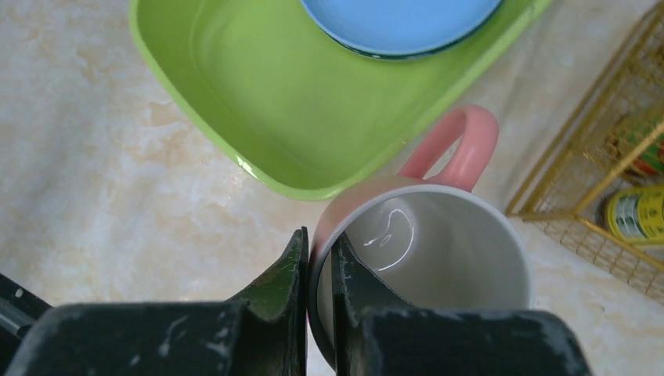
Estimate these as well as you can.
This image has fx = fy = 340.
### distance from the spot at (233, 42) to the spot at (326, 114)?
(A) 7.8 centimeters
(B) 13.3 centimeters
(B)

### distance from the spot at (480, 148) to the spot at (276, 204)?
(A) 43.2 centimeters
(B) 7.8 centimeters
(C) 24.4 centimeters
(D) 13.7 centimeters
(C)

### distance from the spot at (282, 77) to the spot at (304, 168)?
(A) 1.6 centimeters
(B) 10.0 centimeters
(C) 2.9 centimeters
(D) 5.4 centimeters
(B)

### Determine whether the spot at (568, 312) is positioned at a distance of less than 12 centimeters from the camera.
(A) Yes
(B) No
(B)

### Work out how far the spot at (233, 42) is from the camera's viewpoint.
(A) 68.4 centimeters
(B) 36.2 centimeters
(B)

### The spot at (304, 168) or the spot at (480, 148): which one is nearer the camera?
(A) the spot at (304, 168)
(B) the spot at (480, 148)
(B)

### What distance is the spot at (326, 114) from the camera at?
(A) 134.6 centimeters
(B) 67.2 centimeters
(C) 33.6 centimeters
(C)

